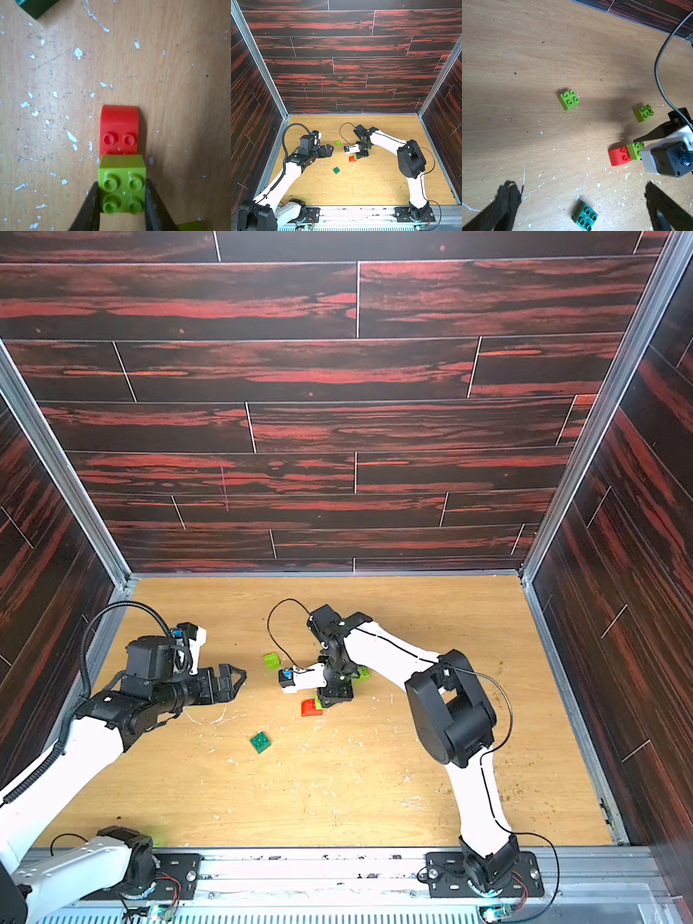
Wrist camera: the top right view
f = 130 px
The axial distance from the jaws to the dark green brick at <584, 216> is 6.5 cm.
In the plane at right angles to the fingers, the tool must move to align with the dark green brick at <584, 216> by 0.8 cm right and 15.5 cm down.
